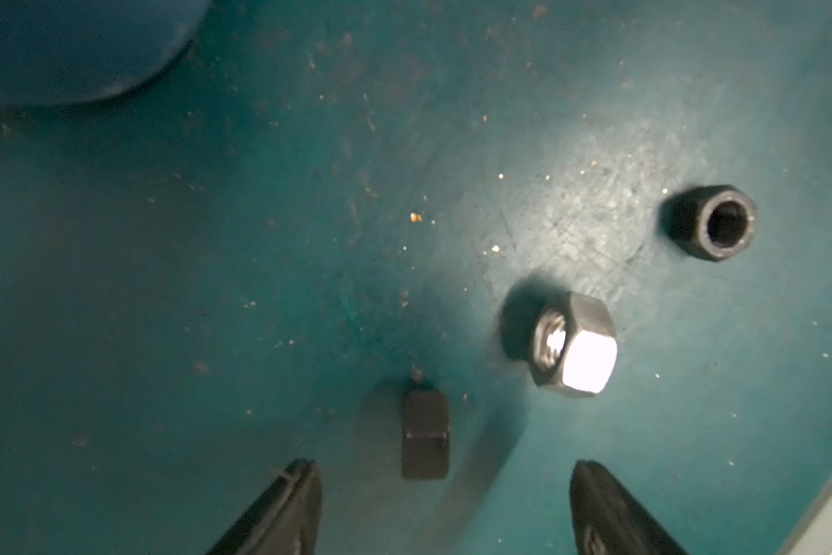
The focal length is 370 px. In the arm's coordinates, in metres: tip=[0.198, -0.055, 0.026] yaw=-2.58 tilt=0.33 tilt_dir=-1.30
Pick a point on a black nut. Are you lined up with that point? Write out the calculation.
Black nut: at (425, 436)
Where the gripper would land: (446, 477)
Gap right in the picture ≈ -0.005 m
Gap up in the picture ≈ 0.013 m
Picture right, in the arm's axes = (cos(yaw), sin(yaw)) = (cos(-2.58), sin(-2.58)) = (-0.846, -0.533)
Picture up, in the arm's axes = (-sin(yaw), cos(yaw)) = (0.533, -0.846)
Move = gap right × picture right + gap up × picture up = -0.005 × (-0.846, -0.533) + 0.013 × (0.533, -0.846) = (0.011, -0.008) m
New position = tip + move = (0.198, -0.055) + (0.011, -0.008) = (0.209, -0.063) m
Distance to move = √(0.011² + (-0.008)²) = 0.014 m
Lined up (within 0.02 m)? 0.014 < 0.02, so yes
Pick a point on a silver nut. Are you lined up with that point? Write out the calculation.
Silver nut: at (572, 345)
Where the gripper would land: (446, 477)
Gap right in the picture ≈ 0.030 m
Gap up in the picture ≈ 0.035 m
Picture right, in the arm's axes = (cos(yaw), sin(yaw)) = (cos(-2.58), sin(-2.58)) = (-0.846, -0.533)
Picture up, in the arm's axes = (-sin(yaw), cos(yaw)) = (0.533, -0.846)
Move = gap right × picture right + gap up × picture up = 0.030 × (-0.846, -0.533) + 0.035 × (0.533, -0.846) = (-0.007, -0.046) m
New position = tip + move = (0.198, -0.055) + (-0.007, -0.046) = (0.191, -0.101) m
Distance to move = √((-0.007)² + (-0.046)²) = 0.047 m
Lined up (within 0.02 m)? 0.047 ≥ 0.02, so no
